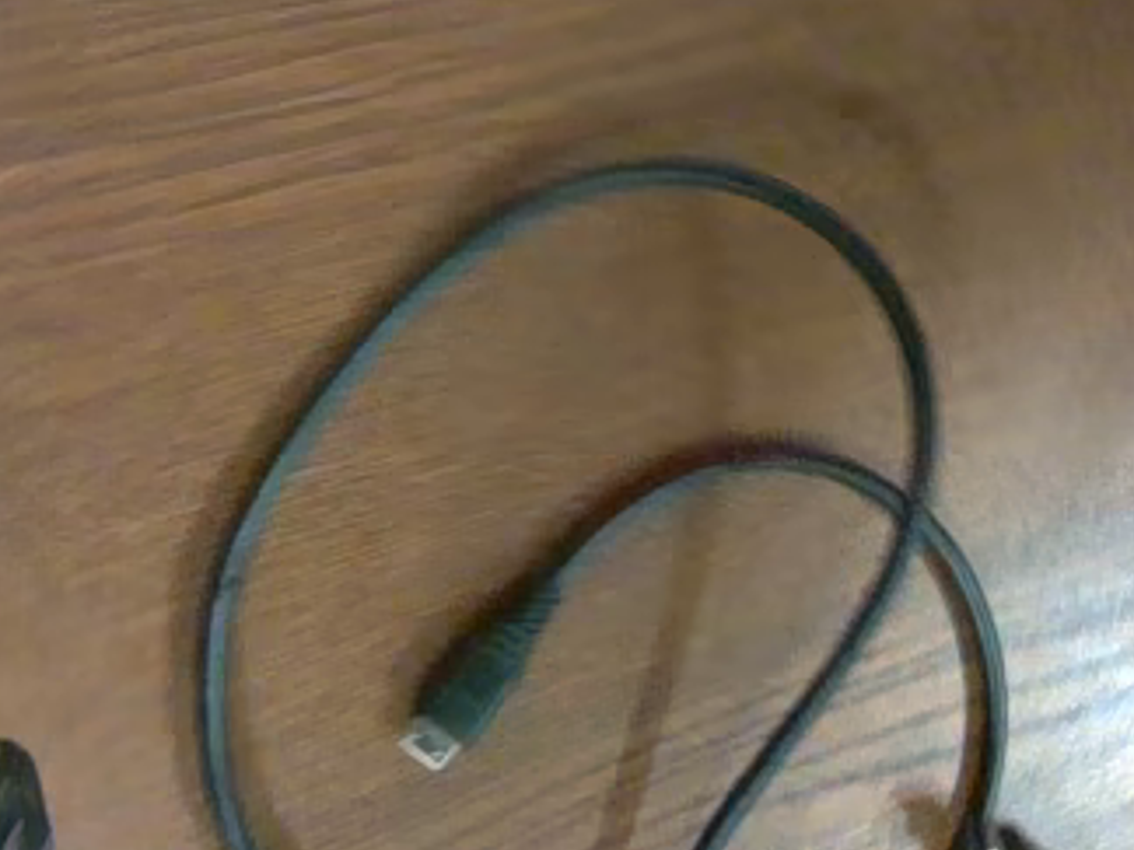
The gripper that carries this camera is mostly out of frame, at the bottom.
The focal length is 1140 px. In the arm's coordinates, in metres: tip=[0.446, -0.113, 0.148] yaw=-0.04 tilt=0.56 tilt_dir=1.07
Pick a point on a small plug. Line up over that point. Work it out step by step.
Small plug: at (481, 669)
Going straight down, the gripper lands at: (420, 595)
Offset right in the image ≈ 0.013 m
Offset up in the image ≈ -0.016 m
Image right, in the arm's axes = (cos(yaw), sin(yaw)) = (cos(-0.04), sin(-0.04)) = (0.999, -0.040)
Image up, in the arm's axes = (-sin(yaw), cos(yaw)) = (0.040, 0.999)
Move = offset right × image right + offset up × image up = 0.013 × (0.999, -0.040) + (-0.016) × (0.040, 0.999) = (0.012, -0.017) m
New position = tip + move = (0.446, -0.113) + (0.012, -0.017) = (0.458, -0.130) m
Distance to move = √(0.012² + (-0.017)²) = 0.021 m
Already lined up (within 0.02 m)? 0.021 ≥ 0.02, so no
